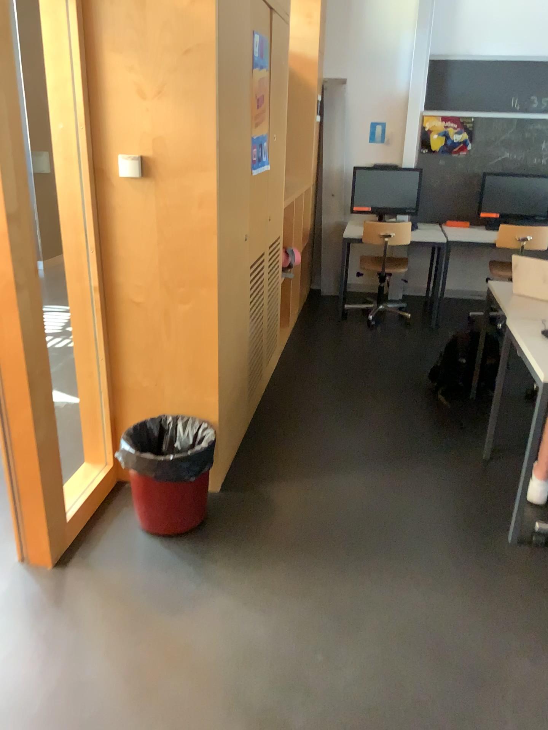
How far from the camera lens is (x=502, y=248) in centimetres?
472

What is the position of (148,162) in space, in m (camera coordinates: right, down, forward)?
(-0.45, -0.71, 2.21)

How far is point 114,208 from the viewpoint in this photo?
230cm

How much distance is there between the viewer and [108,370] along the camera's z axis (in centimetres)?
254

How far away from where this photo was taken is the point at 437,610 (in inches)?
82.8

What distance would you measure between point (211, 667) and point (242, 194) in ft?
5.99

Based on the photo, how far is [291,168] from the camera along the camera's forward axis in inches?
159

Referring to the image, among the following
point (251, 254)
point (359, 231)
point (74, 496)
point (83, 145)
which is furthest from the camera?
point (359, 231)

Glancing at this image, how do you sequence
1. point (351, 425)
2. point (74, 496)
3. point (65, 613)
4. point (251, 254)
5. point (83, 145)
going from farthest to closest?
point (351, 425), point (251, 254), point (74, 496), point (83, 145), point (65, 613)

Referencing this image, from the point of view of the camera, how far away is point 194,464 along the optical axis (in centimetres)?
229

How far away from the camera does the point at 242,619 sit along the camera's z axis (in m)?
2.04

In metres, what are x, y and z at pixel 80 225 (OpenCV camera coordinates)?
(-0.74, -0.50, 2.32)

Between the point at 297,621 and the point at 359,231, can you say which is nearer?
the point at 297,621

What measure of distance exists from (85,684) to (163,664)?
0.23m

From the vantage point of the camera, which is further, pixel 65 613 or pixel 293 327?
pixel 293 327

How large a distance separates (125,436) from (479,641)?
1.54 meters

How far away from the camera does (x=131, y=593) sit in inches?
83.8

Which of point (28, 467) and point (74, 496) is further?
point (74, 496)

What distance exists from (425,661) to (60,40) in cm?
238

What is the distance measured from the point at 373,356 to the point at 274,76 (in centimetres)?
208

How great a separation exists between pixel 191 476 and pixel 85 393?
25.5 inches

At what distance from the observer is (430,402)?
3.73 metres

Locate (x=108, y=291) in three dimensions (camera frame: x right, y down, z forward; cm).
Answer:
(-65, -26, 242)
